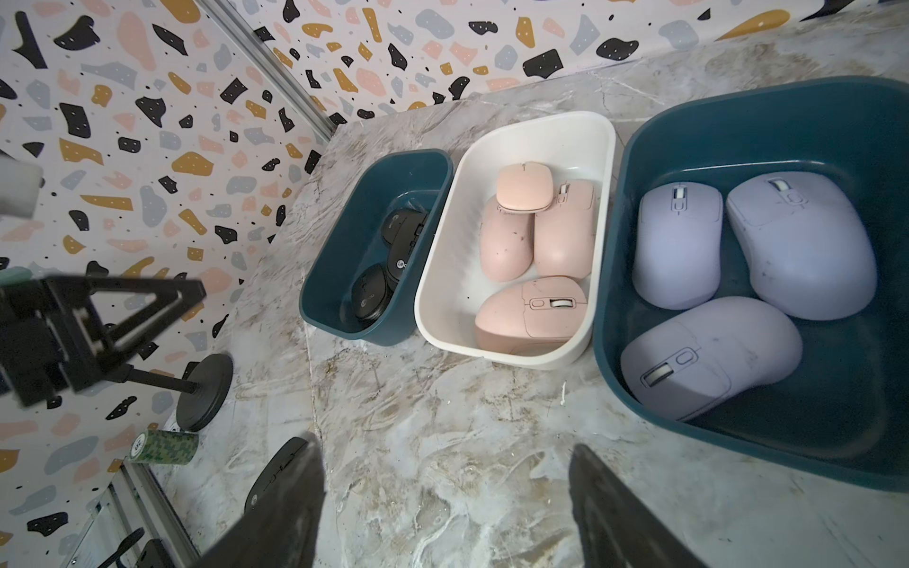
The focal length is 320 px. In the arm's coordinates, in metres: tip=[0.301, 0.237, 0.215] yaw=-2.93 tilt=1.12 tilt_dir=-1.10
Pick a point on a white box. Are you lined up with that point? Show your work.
White box: pixel (551, 148)
Where the gripper would land if lowered vertically: (573, 493)
Gap right in the image: about 0.048 m (measured in the arm's xy plane; from this camera angle, the point appears left of the landing spot)
Gap up in the image: about 0.301 m
Image right, in the arm's axes = (cos(yaw), sin(yaw)) = (cos(-2.93), sin(-2.93)) = (-0.978, -0.210)
Image up, in the arm's axes = (-sin(yaw), cos(yaw)) = (0.210, -0.978)
Move = gap right * image right + gap up * image up = 0.048 * (-0.978, -0.210) + 0.301 * (0.210, -0.978) = (0.016, -0.304) m
Goal = tip + move = (0.301, 0.237) + (0.016, -0.304) = (0.317, -0.067) m
Distance to move = sqrt(0.016^2 + (-0.304)^2) = 0.304 m
Lined up (within 0.02 m)? 0.304 >= 0.02, so no
